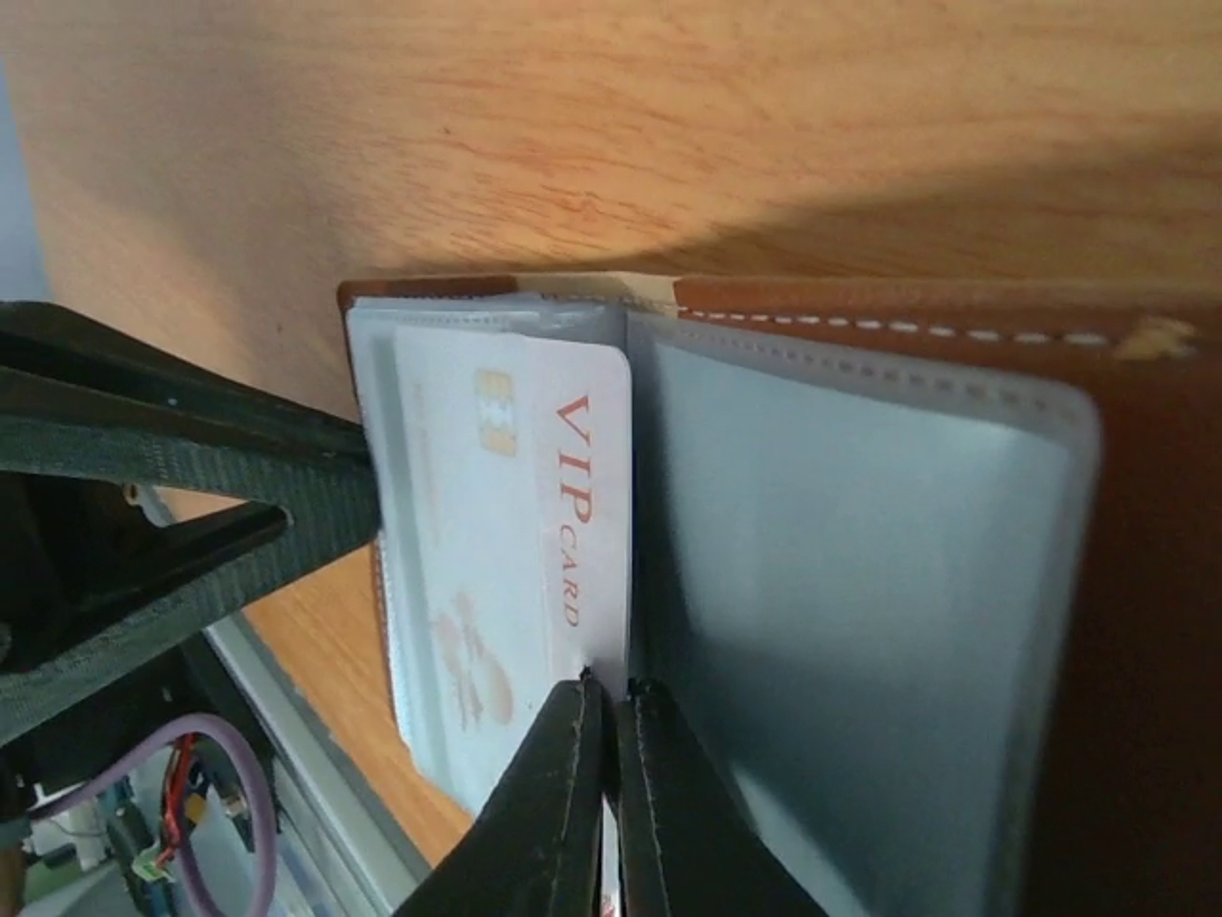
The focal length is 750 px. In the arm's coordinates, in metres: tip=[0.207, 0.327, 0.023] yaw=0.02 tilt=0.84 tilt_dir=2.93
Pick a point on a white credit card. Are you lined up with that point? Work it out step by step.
White credit card: at (516, 430)
Where the gripper would land, going straight down: (610, 719)
Gap right in the picture ≈ -0.018 m
Gap up in the picture ≈ 0.034 m
Picture right, in the arm's axes = (cos(yaw), sin(yaw)) = (cos(0.02), sin(0.02)) = (1.000, 0.020)
Picture up, in the arm's axes = (-sin(yaw), cos(yaw)) = (-0.020, 1.000)
Move = gap right × picture right + gap up × picture up = -0.018 × (1.000, 0.020) + 0.034 × (-0.020, 1.000) = (-0.019, 0.034) m
Target = tip + move = (0.207, 0.327) + (-0.019, 0.034) = (0.188, 0.361) m
Length of the move = √((-0.019)² + 0.034²) = 0.039 m
Lined up (within 0.02 m)? 0.039 ≥ 0.02, so no
